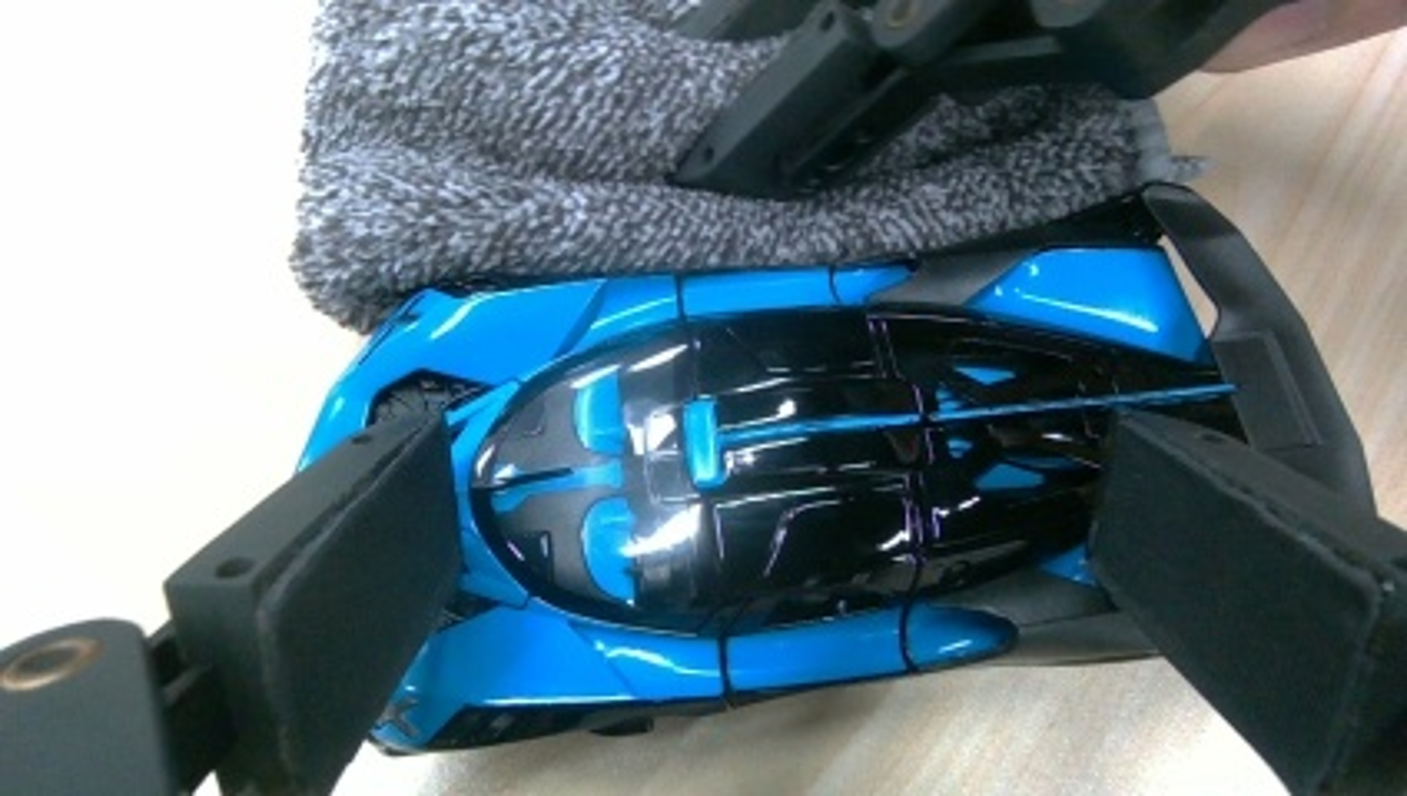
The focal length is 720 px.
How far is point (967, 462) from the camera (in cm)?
9.7
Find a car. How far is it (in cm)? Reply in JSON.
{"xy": [778, 456], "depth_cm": 9.3}
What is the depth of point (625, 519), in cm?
9.8
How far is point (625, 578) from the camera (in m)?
0.096
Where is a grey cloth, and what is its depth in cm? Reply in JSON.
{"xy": [509, 114], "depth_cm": 11.2}
